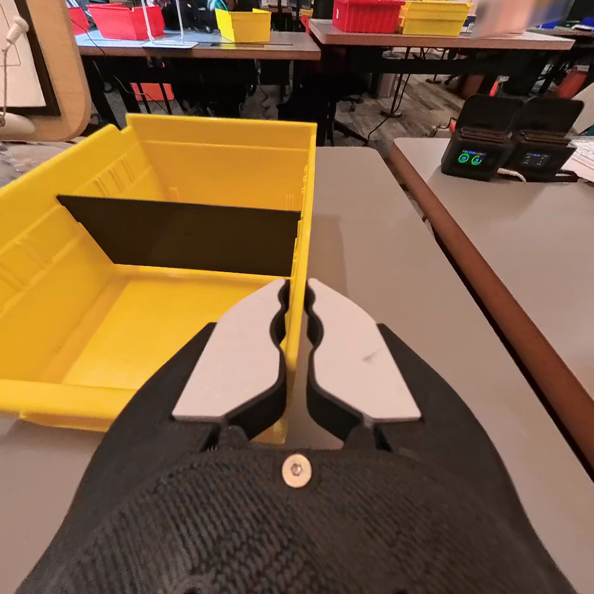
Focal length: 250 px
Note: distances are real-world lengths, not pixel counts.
Question: What distance separates the point at [431, 251] from the point at [245, 56]? Round it. Say it as you would aloud.
Answer: One hundred forty-two centimetres.

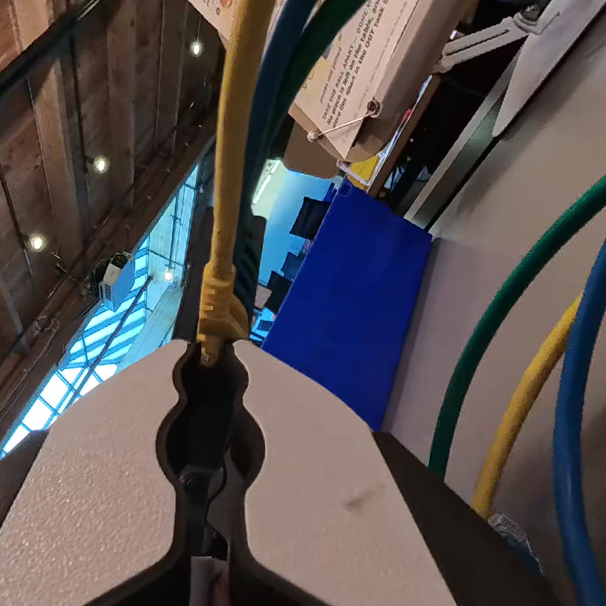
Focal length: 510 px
Question: What distance separates the point at [414, 359] from the point at [530, 37]? Round it. Say it as you would aloud.
Answer: Thirty-five centimetres.

